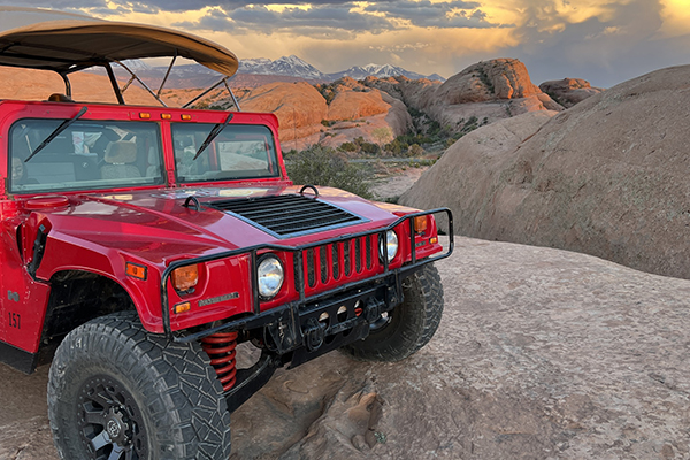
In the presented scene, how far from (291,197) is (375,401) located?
1407 mm

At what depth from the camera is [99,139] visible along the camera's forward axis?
3.52 metres

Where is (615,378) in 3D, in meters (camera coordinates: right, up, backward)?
(1.69, -0.93, -3.36)

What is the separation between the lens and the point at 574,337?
4.11 meters

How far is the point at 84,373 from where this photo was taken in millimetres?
2514

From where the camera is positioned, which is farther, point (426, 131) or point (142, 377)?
point (426, 131)

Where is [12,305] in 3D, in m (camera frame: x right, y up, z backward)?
(-1.92, -0.44, -3.12)

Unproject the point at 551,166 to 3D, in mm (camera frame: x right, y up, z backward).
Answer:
(3377, 1044, -8820)

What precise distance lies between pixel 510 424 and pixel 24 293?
279 cm

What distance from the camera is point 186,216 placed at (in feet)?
9.29

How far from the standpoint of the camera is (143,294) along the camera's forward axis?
226cm

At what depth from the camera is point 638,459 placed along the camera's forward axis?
2562mm

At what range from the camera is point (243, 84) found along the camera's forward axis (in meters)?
62.8

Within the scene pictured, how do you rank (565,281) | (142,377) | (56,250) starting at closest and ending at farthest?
(142,377)
(56,250)
(565,281)

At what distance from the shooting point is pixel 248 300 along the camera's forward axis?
8.05 feet

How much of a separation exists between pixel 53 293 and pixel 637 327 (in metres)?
4.05

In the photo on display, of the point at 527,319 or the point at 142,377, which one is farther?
the point at 527,319

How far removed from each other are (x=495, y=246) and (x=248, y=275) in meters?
5.41

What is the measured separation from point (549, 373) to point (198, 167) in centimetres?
279

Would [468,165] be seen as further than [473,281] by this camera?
Yes

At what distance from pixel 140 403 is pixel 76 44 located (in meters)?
3.05

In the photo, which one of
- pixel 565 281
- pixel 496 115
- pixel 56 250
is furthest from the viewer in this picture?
pixel 496 115

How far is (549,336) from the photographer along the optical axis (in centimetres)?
418
